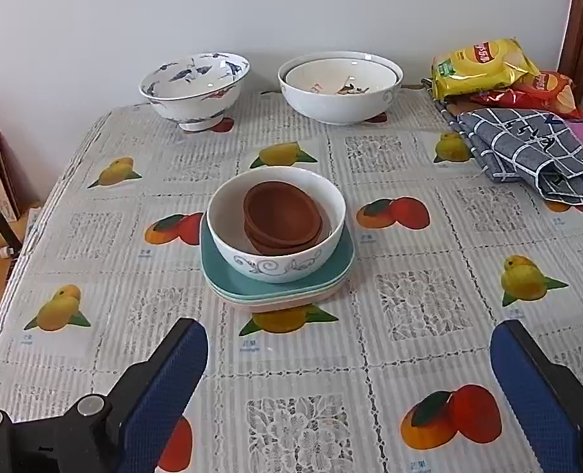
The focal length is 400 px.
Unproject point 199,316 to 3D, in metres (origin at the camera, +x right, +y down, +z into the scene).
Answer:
(-0.088, 0.076, 0.364)

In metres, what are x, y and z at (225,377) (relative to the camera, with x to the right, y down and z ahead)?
(-0.058, 0.119, 0.317)

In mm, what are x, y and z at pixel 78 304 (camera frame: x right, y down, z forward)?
(-233, 75, 379)

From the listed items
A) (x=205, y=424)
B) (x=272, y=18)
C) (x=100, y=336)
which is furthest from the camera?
(x=272, y=18)

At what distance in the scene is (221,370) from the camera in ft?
1.056

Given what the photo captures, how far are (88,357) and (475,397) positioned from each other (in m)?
0.350

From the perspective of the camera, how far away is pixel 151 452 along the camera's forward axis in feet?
0.268

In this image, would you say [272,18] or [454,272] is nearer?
[454,272]

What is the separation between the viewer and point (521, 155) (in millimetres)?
410

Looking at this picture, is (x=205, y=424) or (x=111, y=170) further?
(x=111, y=170)

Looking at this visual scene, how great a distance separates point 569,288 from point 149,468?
41.4 centimetres

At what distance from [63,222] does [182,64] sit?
34.6cm

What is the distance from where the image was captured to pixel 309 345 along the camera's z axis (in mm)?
334

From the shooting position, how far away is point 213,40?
646 mm

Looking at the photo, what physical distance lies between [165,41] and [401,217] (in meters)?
0.532

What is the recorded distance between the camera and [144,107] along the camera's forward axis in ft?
2.247

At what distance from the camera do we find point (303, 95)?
0.534 meters

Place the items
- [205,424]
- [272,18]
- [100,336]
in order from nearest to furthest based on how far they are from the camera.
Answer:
[205,424]
[100,336]
[272,18]

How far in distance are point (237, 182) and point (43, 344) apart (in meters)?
0.269

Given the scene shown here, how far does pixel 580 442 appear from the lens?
0.188 feet

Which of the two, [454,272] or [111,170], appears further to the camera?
[111,170]

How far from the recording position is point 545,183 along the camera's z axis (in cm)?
42.3

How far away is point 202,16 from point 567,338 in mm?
720
